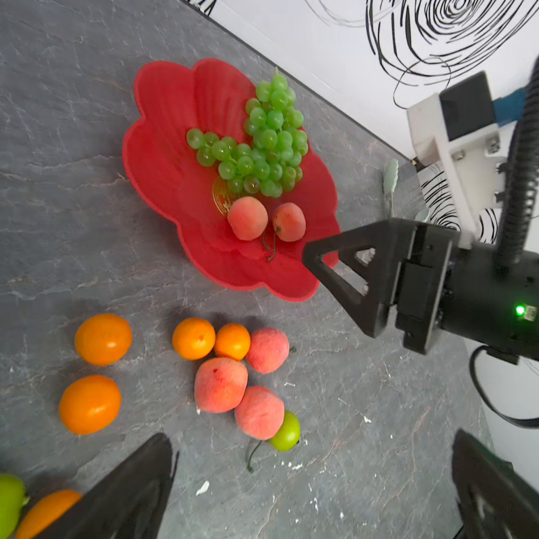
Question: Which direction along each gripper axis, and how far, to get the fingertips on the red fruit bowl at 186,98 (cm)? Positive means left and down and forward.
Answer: (12.6, -9.8, 28.0)

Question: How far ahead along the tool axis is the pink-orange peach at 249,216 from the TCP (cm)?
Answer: 23.6

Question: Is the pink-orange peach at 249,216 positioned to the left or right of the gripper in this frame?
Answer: left

